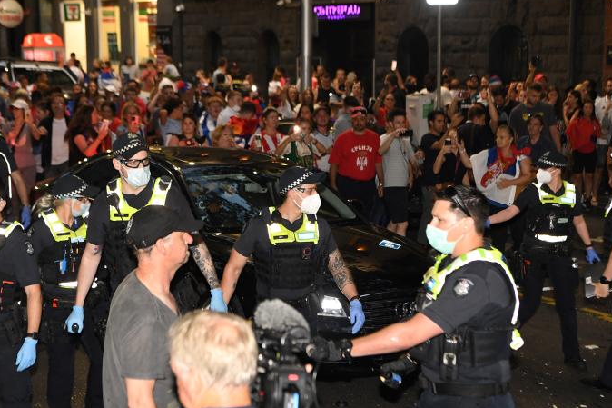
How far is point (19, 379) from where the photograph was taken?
5260mm

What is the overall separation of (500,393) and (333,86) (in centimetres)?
1676

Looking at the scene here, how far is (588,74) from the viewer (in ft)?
67.0

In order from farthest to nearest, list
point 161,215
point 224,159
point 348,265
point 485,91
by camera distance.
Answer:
1. point 485,91
2. point 224,159
3. point 348,265
4. point 161,215

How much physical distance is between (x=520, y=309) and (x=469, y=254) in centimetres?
372

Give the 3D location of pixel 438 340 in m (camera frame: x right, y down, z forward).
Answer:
(0.60, 0.61, 4.38)

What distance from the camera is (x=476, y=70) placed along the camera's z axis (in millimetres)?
22556

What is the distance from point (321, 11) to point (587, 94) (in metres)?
12.2

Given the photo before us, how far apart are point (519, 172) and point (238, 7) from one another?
72.4ft

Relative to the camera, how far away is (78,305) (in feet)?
19.7

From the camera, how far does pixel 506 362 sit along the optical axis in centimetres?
444

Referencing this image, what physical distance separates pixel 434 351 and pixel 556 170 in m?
3.67

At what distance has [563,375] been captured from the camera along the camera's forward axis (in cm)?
754

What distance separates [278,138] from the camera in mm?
12653

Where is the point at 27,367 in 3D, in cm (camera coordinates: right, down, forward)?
(-153, 90, 530)

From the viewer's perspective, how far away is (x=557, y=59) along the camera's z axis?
20.8 m

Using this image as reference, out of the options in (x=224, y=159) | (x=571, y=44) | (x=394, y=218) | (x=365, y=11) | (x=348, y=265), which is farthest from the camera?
(x=365, y=11)

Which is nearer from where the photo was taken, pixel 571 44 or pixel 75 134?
pixel 75 134

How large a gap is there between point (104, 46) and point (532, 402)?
119 ft

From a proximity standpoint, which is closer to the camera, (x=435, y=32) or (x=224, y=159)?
(x=224, y=159)

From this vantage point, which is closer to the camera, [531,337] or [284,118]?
[531,337]

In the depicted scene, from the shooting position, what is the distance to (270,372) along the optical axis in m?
3.00

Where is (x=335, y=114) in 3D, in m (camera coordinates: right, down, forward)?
(0.47, -1.41, 15.41)
